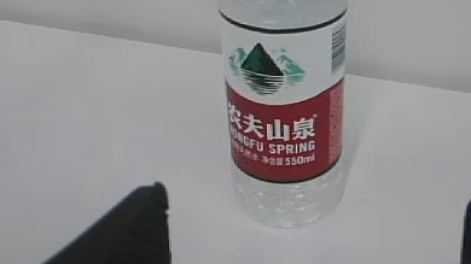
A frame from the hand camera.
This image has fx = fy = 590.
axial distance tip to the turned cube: Not found
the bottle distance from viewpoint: 10.7 in
